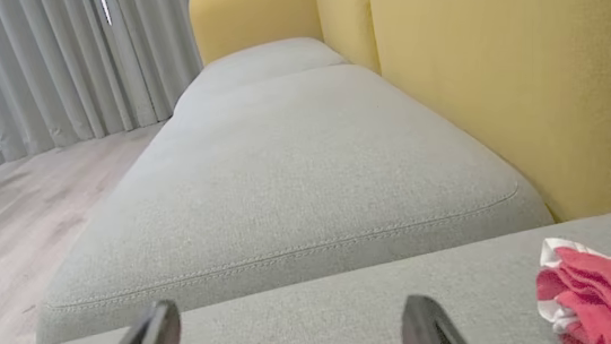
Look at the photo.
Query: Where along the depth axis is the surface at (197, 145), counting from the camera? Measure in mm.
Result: 914
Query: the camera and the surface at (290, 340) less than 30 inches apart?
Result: Yes.
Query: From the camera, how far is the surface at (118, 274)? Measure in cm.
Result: 56.3
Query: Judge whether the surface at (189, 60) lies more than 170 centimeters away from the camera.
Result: Yes.
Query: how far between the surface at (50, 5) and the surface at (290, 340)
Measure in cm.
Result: 360.0
